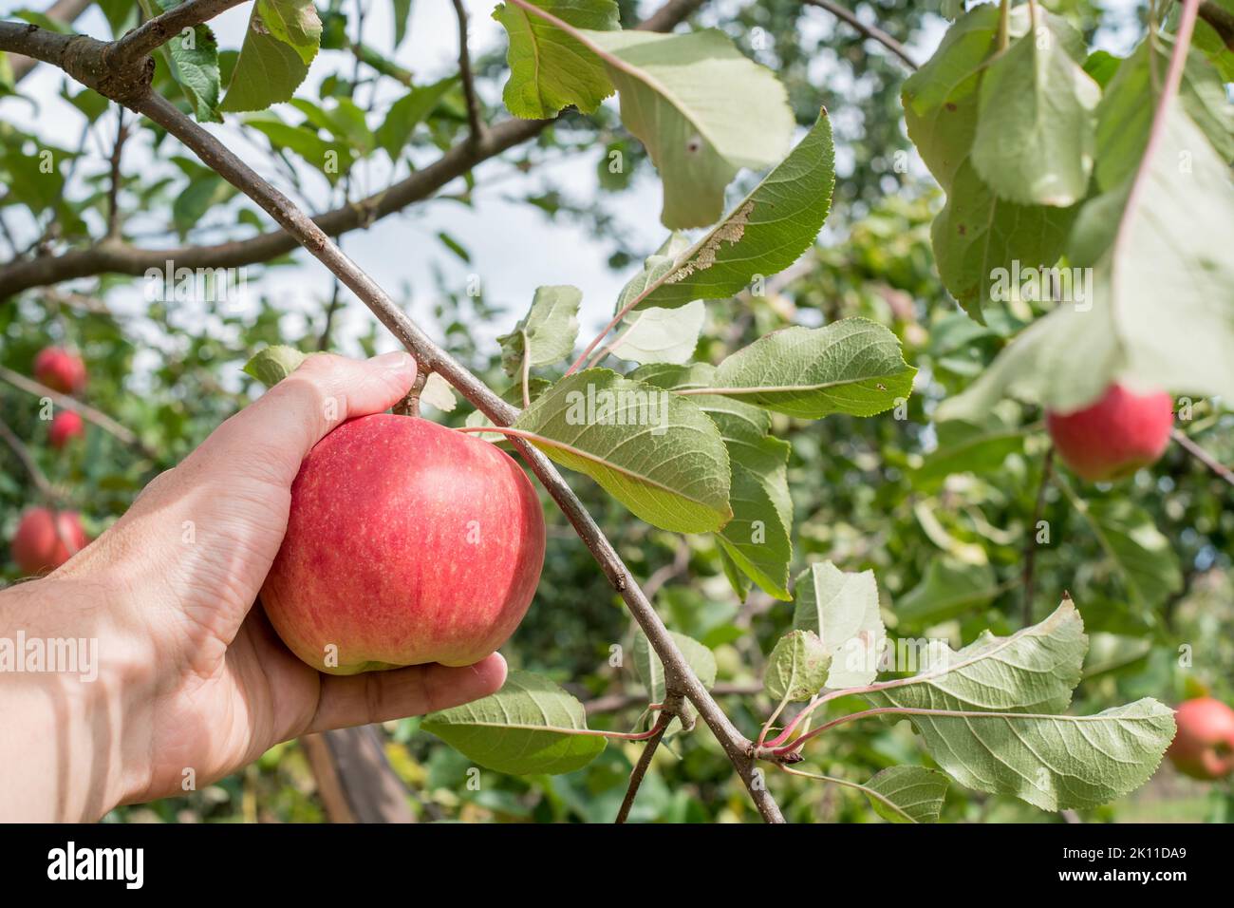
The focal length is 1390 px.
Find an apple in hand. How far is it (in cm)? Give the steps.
Pixel: (405, 547)
Opposite edges: (267, 614), (531, 485)
Apparent span = √((531 - 267)² + (614 - 485)²) = 294 px
True span ≈ 7.9 cm
Depth = focal length · true span / apparent span = 1390 · 7.9 / 294 = 37.4 cm
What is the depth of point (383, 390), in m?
0.411
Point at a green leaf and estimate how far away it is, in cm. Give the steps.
Pixel: (1031, 719)
Opposite edges: (863, 694), (1159, 759)
Apparent span = √((1159 - 863)² + (759 - 694)²) = 303 px
True span ≈ 8.3 cm
Depth = focal length · true span / apparent span = 1390 · 8.3 / 303 = 38.1 cm
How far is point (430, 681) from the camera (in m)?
0.443
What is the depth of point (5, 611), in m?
0.375
